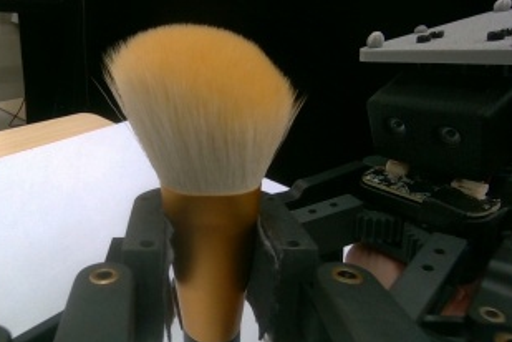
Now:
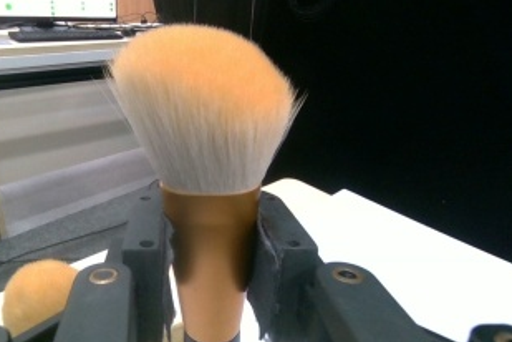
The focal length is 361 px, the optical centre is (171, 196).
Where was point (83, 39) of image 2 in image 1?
out of view
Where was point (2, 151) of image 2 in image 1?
out of view
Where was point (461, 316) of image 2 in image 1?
hidden
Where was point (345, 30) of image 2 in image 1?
out of view
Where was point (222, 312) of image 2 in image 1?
moved
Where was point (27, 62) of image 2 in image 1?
out of view
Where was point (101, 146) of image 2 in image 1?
out of view
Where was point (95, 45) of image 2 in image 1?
out of view
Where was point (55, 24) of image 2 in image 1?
out of view
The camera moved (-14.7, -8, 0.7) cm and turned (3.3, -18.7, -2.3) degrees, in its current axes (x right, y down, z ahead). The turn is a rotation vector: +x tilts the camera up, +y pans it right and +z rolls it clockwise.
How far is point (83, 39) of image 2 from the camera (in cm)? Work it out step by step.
Same point in image 1: out of view, so can't triangulate
Depth ≈ 137.3 cm
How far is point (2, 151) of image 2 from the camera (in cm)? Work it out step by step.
Same point in image 1: out of view, so can't triangulate
Depth ≈ 130.5 cm
